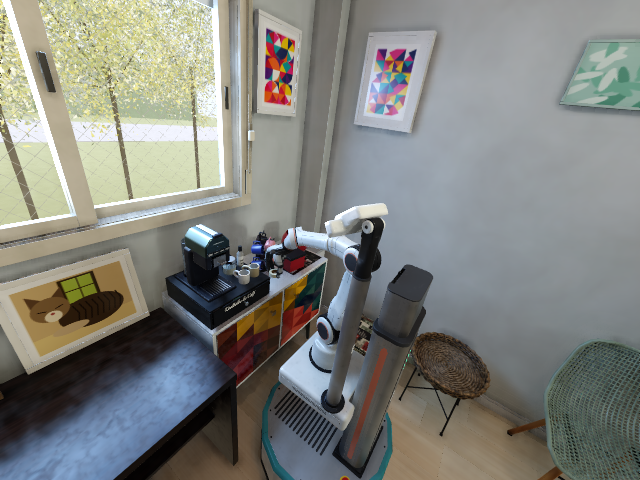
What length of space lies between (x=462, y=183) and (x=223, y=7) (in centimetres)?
140.4

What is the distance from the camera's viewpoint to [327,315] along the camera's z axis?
101.9 cm

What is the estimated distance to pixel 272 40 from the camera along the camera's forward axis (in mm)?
1294

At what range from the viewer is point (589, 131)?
107.6 centimetres

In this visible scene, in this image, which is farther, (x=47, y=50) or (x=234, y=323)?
(x=234, y=323)

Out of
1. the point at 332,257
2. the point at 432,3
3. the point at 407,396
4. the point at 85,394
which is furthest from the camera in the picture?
the point at 332,257

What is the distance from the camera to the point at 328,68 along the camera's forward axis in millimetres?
1532

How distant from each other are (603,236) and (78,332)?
7.236ft

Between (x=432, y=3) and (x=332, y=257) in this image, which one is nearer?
(x=432, y=3)

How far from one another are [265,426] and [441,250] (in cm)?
131.5

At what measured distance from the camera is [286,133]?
163.5 cm

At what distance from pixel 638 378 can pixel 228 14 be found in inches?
96.92

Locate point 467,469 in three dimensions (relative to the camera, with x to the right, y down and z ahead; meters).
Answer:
(0.776, 1.207, 1.365)

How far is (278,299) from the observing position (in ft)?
4.514

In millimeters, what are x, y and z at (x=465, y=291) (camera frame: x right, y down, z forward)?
(871, 308, 1555)

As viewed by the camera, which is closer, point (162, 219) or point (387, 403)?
point (387, 403)

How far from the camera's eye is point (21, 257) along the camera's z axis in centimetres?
83.0

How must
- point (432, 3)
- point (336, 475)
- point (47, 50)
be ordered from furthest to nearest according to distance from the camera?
1. point (432, 3)
2. point (336, 475)
3. point (47, 50)

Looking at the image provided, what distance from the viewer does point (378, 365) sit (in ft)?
2.731

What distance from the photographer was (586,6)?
98.4cm

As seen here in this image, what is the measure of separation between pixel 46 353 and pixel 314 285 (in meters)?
1.211

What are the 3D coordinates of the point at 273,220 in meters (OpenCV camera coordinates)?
(-0.327, -0.137, 1.826)

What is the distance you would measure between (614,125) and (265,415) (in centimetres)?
193.9
